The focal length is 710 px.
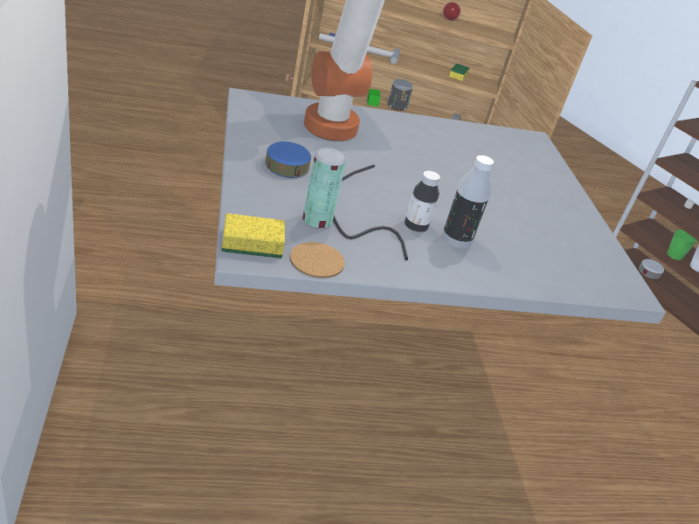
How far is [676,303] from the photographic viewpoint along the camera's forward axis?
2591 mm

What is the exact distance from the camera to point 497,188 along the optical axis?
1.481m

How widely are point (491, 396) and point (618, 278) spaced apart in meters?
0.826

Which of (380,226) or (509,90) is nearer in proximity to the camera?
(380,226)

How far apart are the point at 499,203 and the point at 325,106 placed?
410mm

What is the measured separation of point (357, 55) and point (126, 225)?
122.4 cm

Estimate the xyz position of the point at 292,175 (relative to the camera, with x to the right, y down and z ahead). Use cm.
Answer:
(-10.7, -16.3, 134.0)

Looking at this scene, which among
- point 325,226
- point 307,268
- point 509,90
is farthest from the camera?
point 509,90

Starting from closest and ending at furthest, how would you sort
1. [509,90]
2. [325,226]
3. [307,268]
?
[307,268] → [325,226] → [509,90]

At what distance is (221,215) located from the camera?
1.208 meters

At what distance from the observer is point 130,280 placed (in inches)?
83.63

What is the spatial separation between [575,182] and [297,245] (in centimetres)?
72.1

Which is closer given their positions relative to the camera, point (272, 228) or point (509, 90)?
point (272, 228)

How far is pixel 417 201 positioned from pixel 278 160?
0.274 m

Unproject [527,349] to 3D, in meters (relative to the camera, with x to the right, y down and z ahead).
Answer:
(0.557, 0.275, 2.237)

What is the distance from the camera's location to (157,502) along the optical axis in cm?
157.2

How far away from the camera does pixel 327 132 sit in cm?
148.5

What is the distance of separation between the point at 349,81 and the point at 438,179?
335 millimetres

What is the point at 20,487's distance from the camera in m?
1.494

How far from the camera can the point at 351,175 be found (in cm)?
139.6

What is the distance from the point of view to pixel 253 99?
5.183 ft

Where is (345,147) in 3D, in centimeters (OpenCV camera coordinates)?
(-0.8, -24.0, 149.0)
